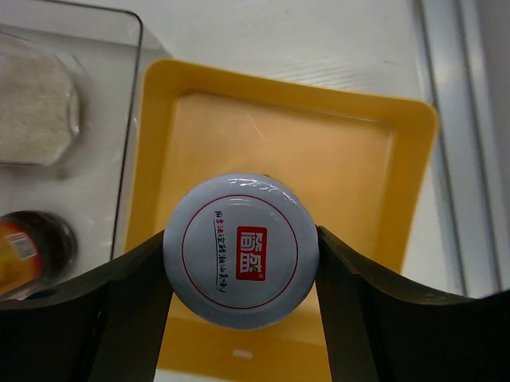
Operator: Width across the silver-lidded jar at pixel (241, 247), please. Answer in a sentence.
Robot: It measures about 5.7 cm.
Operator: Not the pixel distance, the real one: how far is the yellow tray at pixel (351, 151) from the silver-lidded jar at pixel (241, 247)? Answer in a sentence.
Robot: They're about 17.5 cm apart.
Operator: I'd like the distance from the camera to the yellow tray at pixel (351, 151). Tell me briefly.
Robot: 25.6 cm or so.
